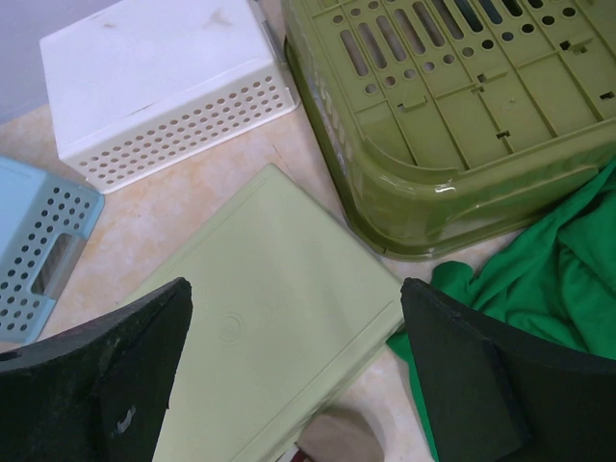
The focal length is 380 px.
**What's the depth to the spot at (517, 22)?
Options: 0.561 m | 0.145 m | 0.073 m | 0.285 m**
0.285 m

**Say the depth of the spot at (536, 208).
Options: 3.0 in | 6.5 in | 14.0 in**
14.0 in

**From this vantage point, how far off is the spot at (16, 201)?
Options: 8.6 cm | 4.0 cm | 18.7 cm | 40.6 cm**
40.6 cm

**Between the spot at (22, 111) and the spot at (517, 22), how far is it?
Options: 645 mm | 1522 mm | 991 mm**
645 mm

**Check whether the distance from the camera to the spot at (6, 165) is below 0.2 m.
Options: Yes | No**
No

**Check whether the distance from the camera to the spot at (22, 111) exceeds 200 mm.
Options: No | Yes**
Yes

